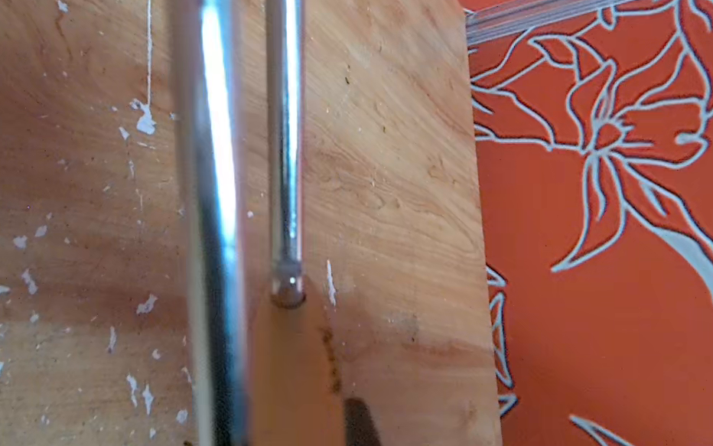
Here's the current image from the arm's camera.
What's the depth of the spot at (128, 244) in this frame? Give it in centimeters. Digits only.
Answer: 21.2
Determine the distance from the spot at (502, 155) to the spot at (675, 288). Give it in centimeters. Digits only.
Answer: 25.1
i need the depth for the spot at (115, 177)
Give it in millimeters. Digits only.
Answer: 209
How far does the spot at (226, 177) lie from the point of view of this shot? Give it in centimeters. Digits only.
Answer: 5.9
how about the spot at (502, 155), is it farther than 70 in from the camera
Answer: no
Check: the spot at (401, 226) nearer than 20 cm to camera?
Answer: no
